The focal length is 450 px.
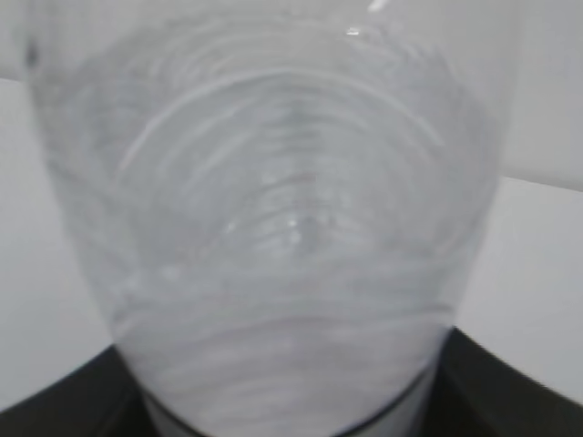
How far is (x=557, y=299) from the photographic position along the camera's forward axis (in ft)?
1.033

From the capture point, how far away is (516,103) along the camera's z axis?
14.73 inches

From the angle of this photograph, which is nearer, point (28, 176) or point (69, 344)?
point (69, 344)

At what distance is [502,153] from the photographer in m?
0.408

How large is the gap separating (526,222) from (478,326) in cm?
12.6

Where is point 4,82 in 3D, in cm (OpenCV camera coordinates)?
(-30.2, -12.5, 47.0)

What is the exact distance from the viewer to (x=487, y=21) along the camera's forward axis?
1.099ft

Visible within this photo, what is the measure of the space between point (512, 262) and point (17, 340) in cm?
33.4

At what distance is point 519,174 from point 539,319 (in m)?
0.166

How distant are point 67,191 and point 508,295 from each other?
0.327 meters

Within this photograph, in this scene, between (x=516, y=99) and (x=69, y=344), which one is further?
(x=516, y=99)

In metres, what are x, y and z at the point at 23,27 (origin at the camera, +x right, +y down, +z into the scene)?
(-0.253, -0.163, 0.421)

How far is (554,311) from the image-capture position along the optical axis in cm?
30.6

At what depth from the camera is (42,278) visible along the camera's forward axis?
0.293 metres

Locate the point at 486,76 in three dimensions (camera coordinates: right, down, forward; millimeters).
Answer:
(154, -100, 358)

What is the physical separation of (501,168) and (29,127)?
0.438 meters

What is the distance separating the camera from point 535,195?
1.317 ft

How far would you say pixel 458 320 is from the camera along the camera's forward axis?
294mm

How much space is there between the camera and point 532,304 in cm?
31.0

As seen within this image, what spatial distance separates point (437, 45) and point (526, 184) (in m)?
0.163
